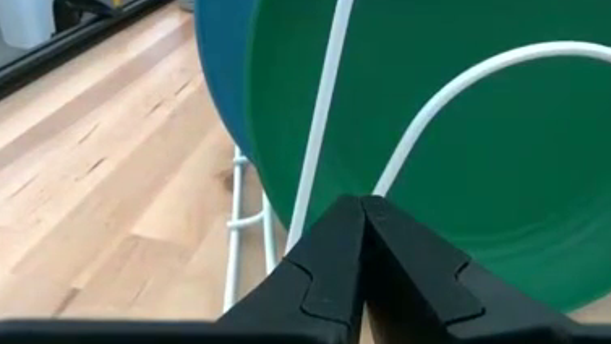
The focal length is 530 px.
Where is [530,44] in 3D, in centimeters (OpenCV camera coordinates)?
(10.1, -5.7, 22.8)

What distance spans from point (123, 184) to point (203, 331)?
38.2 cm

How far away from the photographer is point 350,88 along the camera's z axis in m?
0.233

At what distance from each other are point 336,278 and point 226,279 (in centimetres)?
26.4

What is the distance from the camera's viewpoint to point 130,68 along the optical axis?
21.98 inches

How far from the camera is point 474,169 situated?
0.886 feet

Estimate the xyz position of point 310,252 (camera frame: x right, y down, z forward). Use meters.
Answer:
(0.001, 0.012, 0.078)

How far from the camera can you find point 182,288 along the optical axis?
0.317m

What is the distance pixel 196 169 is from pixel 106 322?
0.386 metres

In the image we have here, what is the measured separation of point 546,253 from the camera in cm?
29.4

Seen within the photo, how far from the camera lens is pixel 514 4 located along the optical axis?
0.218 meters

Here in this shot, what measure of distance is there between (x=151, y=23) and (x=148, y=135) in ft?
0.947

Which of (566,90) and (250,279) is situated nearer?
(566,90)

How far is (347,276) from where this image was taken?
7.1 cm

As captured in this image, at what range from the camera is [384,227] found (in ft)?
0.290

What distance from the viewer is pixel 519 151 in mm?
268

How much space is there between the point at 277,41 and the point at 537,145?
14.7 centimetres

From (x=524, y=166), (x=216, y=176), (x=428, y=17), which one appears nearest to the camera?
(x=428, y=17)

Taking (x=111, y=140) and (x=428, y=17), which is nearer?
(x=428, y=17)

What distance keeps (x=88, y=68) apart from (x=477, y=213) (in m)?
0.438

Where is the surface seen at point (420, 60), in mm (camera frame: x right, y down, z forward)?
(51, -49, 229)

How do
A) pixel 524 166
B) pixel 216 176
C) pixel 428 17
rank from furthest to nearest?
pixel 216 176 > pixel 524 166 > pixel 428 17

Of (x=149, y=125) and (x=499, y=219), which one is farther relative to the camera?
(x=149, y=125)
